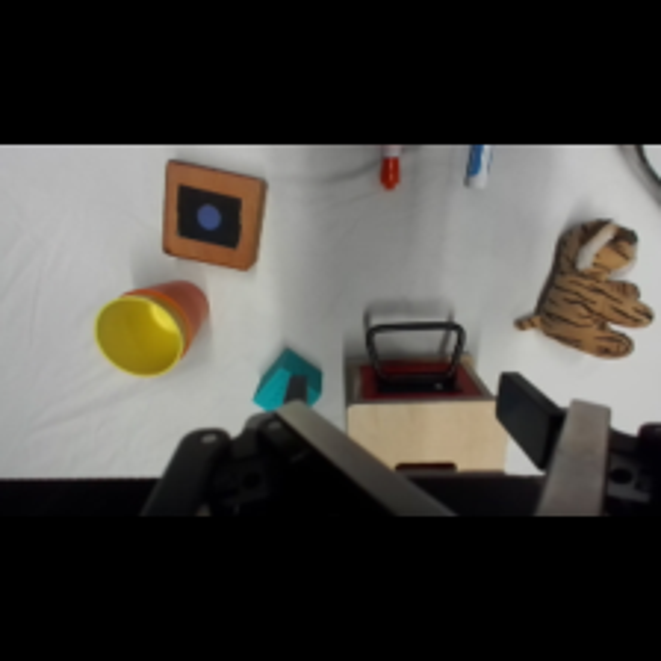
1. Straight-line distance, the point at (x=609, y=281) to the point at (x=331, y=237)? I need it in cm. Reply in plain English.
Straight-line distance, the point at (x=609, y=281) to the point at (x=331, y=237): 29.9 cm.
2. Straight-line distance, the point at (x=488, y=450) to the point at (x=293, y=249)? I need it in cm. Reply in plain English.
Straight-line distance, the point at (x=488, y=450) to the point at (x=293, y=249): 28.9 cm.
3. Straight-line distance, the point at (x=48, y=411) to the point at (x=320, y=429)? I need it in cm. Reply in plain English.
Straight-line distance, the point at (x=48, y=411) to the point at (x=320, y=429): 53.2 cm.
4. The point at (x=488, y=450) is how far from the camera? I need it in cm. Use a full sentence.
In camera coordinates, the point at (x=488, y=450) has a depth of 34.7 cm.
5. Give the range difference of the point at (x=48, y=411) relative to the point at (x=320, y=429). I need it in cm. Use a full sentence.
With the point at (x=320, y=429) set to zero depth, the point at (x=48, y=411) sits at 37.4 cm.
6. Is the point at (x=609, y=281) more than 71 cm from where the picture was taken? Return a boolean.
false
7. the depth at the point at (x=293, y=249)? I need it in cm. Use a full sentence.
Relative to the camera, the point at (x=293, y=249) sits at a depth of 39.5 cm.
